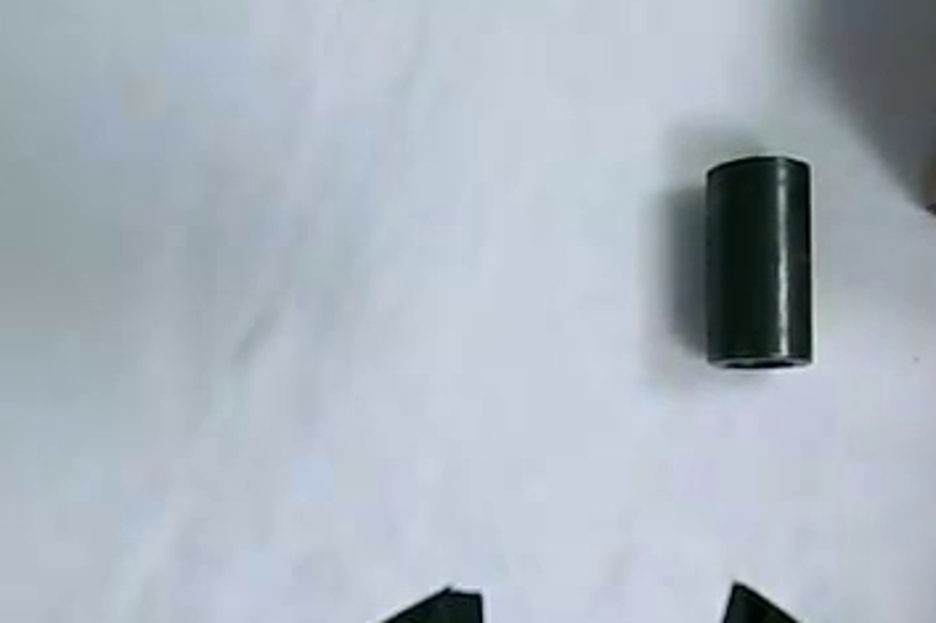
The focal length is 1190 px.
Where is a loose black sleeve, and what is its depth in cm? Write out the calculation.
Position in the image: (759, 261)
Edges: (758, 157), (758, 367)
Apparent span = 367 - 157 = 210 px
True span: about 3.7 cm
Depth = focal length * true span / apparent span = 1190 * 3.7 / 210 = 21.0 cm
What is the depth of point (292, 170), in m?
0.223
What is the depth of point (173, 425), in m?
0.216
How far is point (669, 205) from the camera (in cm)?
23.1
